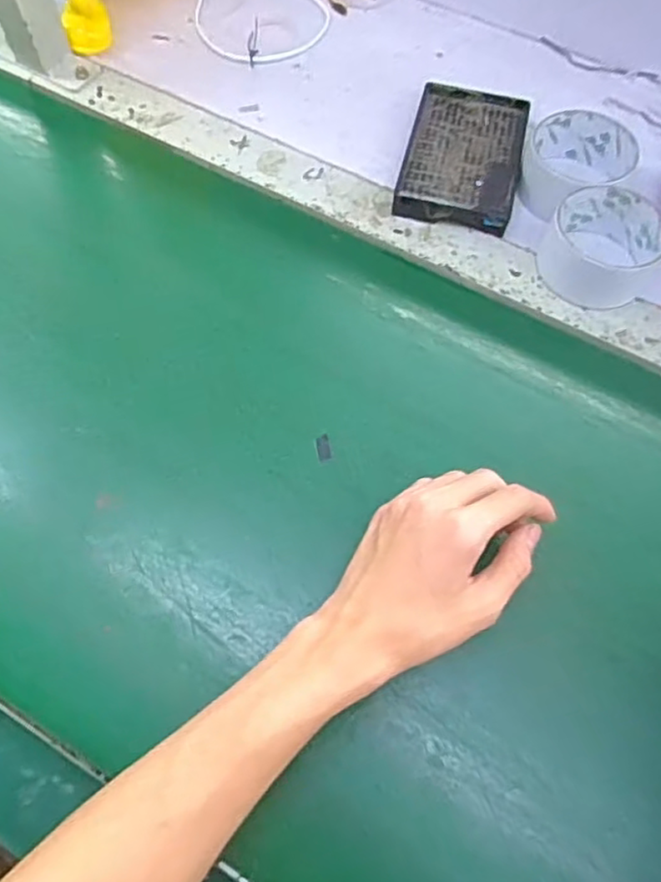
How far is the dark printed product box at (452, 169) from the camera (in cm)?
54.8
